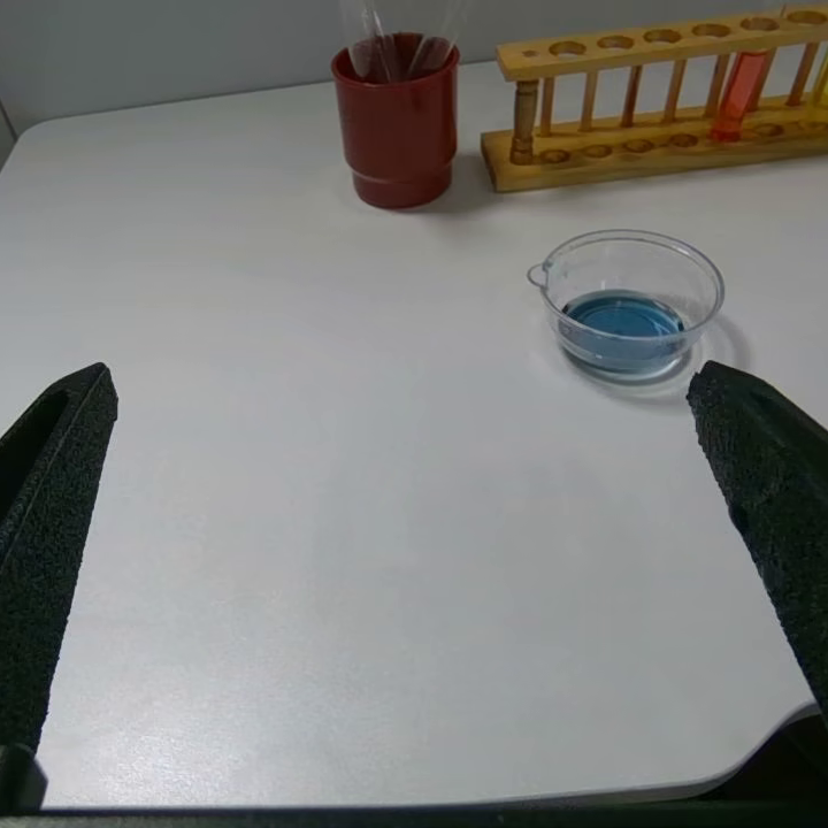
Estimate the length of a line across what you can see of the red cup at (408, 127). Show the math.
Physical span ≈ 7.3 cm
Edge pixels: (341, 129), (455, 127)
Span in the image = √((455 - 341)² + (129 - 127)²) = 114 px
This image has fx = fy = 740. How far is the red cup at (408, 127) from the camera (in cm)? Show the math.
Depth = focal length · physical span / span in the image = 740 · 7.3 / 114 = 47.4 cm
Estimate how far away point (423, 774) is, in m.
0.259
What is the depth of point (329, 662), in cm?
29.1
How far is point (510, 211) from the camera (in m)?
0.480
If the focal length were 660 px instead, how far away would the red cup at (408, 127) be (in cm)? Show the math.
Depth = focal length · physical span / span in the image = 660 · 7.3 / 114 = 42.3 cm
